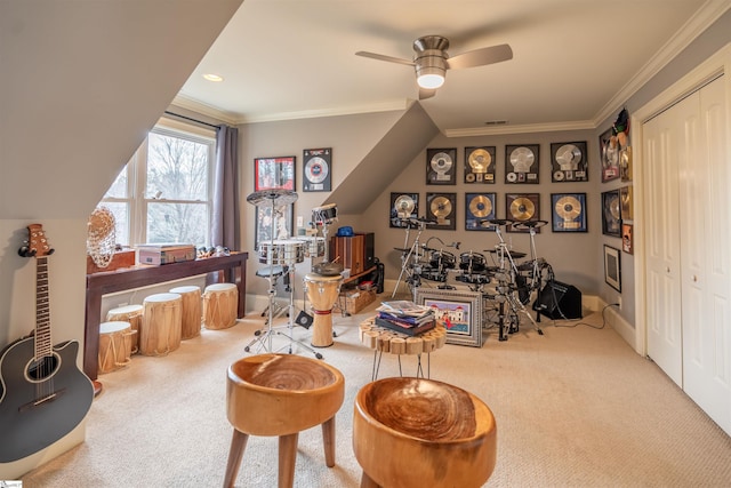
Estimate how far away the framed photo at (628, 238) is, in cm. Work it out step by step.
Edges: (627, 223), (627, 253)
Real size ≈ 30.8 cm
Size in the image = 253 − 223 = 30 px
Focal length ≈ 330 px
Distance from the camera = focal length × real size / size in the image = 330 × 30.8 / 30 = 338.8 cm
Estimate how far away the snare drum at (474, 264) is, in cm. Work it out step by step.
Edges: (458, 262), (486, 262)
Real size ≈ 32.4 cm
Size in the image = 486 − 458 = 28 px
Distance from the camera = focal length × real size / size in the image = 330 × 32.4 / 28 = 381.9 cm
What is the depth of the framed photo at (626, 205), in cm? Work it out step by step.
Edges: (626, 185), (626, 220)
Real size ≈ 35.1 cm
Size in the image = 220 − 185 = 35 px
Distance from the camera = focal length × real size / size in the image = 330 × 35.1 / 35 = 330.9 cm
